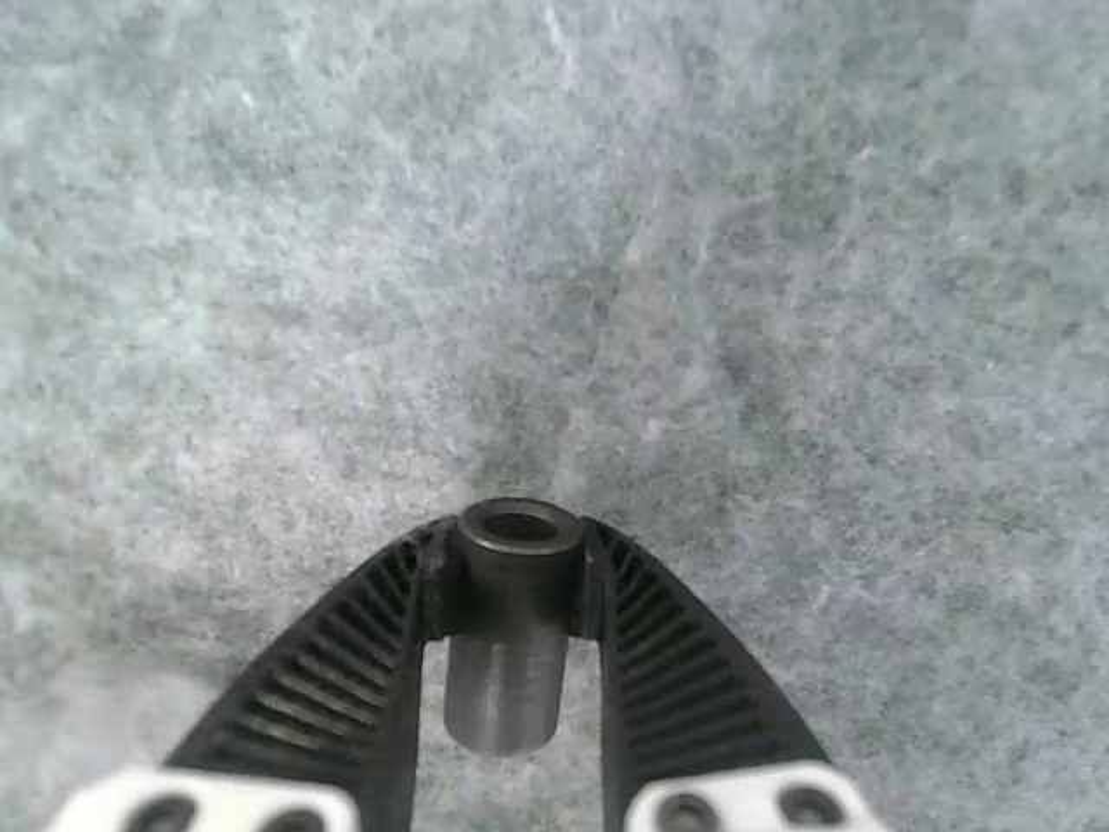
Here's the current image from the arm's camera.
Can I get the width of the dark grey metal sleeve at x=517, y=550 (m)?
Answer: 0.016 m
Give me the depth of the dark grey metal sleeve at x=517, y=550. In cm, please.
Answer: 11.0 cm
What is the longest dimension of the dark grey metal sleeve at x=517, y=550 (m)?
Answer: 0.039 m
